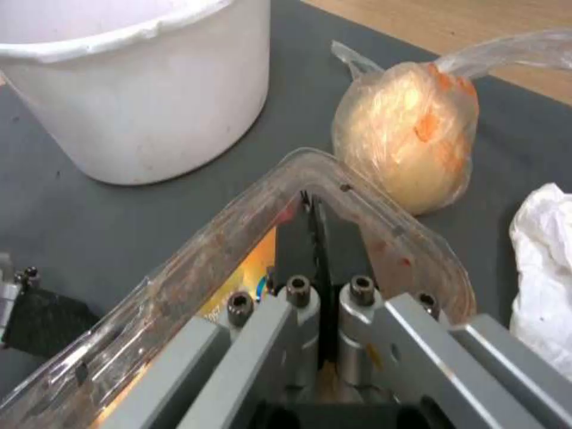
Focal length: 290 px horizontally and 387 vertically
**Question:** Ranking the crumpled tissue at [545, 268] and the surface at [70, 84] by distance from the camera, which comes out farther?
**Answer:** surface at [70, 84]

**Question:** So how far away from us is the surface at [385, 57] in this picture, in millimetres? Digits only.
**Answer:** 303

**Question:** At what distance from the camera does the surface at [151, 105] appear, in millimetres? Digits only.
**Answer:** 185

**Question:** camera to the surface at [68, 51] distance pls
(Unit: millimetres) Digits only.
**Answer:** 148

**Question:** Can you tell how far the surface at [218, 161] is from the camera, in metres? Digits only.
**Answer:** 0.236

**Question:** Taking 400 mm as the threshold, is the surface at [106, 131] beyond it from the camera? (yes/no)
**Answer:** No.

